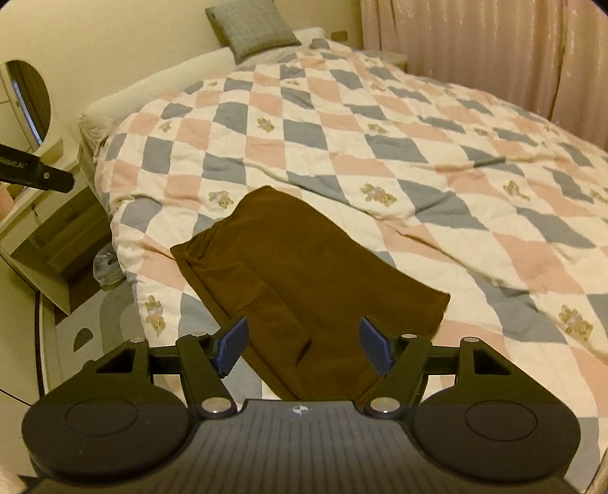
How much deeper does the spot at (502, 296) sit in the image than the spot at (440, 426), in centimeters?
Answer:
33.7
How much deeper does the spot at (140, 70) sit in the image than the spot at (402, 277), in centimeters?
Answer:
64.3
What's the z-distance of the spot at (453, 217) from the camera, in centimeters?
Answer:
51.1
I'm trying to tell which is farther from the camera, the spot at (455, 182) or the spot at (211, 157).
Answer:
spot at (211, 157)
dist the spot at (402, 277) to the spot at (455, 182), in centimeters?
Answer:
33.2
Please estimate how far the spot at (140, 70) lies from the spot at (453, 217). Use centimeters.
Answer:
156.5
What's the distance between the spot at (440, 426) and the spot at (211, 157), in centimeters?
Answer:
82.5
